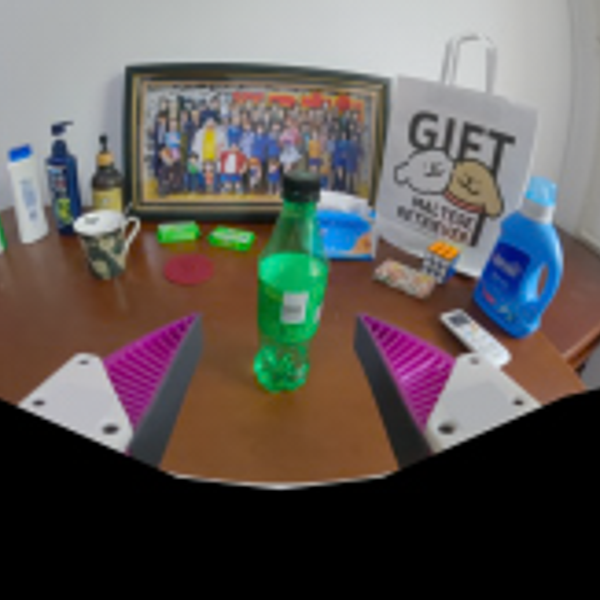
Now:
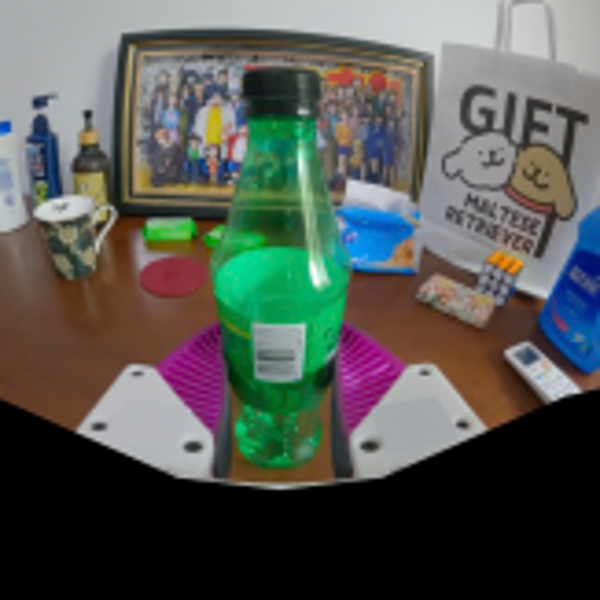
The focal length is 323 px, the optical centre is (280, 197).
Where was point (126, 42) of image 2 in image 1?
[130, 73]
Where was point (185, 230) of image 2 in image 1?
[191, 232]
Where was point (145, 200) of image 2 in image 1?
[153, 207]
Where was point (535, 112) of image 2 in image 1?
[470, 134]
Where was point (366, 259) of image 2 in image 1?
[334, 249]
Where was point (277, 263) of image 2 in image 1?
[292, 261]
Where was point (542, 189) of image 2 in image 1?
[474, 194]
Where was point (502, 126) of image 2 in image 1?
[442, 145]
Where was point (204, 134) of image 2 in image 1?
[201, 152]
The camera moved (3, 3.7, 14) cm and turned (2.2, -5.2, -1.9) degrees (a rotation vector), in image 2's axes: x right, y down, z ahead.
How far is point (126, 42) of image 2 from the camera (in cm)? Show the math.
Match in image 1: (130, 73)
Lens distortion: too large to triangulate
Depth ≈ 50.7 cm
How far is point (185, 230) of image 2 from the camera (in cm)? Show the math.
Match in image 1: (191, 232)
Lens distortion: small
With the camera's turn undone = (191, 232) rotated by (-2.2, 5.2, 1.9) degrees = (220, 241)
Shift in x = 220 − 185 = 35 px
Pixels from centre = 220 − 280 = -60 px
Depth = (focal length × move right − pixels from centre × move ahead) ÷ shift = (323 × 3 − (-60) × 14) ÷ 35 = (969 − (-840)) ÷ 35 = 1809 ÷ 35 = 51.7 cm
